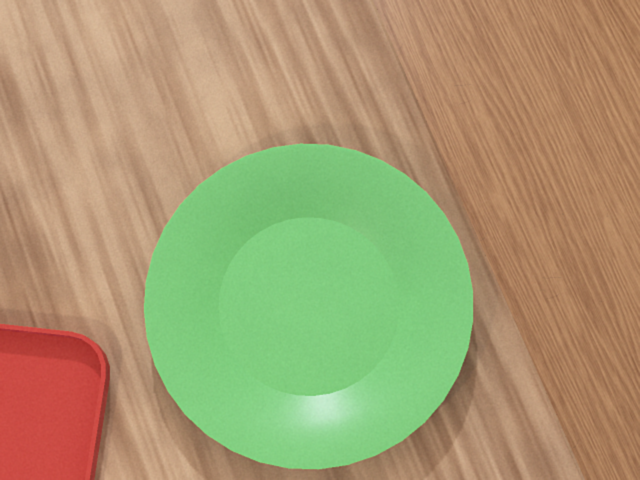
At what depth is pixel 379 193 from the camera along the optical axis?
0.512 metres

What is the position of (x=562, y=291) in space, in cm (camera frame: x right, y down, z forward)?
(34.7, 7.4, 143.2)

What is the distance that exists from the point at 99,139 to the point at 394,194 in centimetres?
15.9

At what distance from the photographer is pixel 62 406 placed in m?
0.496

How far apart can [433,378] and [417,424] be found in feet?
0.079

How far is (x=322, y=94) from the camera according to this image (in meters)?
0.538

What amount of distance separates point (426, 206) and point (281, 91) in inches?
4.04

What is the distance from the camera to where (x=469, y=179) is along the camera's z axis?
4.815ft

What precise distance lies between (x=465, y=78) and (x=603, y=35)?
0.736 ft

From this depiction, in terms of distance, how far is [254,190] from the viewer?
1.682ft

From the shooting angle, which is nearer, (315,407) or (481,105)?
(315,407)

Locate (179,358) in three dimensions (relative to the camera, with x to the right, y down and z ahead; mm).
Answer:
(-69, 58, 491)

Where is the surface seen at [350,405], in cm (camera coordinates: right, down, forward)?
(1.5, 8.2, 49.3)

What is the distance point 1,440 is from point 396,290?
8.25 inches

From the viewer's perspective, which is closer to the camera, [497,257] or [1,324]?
[1,324]

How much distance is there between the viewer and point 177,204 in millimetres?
523

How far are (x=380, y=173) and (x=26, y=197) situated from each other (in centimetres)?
18.5

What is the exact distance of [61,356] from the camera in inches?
19.75

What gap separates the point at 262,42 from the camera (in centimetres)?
54.5

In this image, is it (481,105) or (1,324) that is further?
(481,105)

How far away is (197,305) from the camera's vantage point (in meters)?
0.502
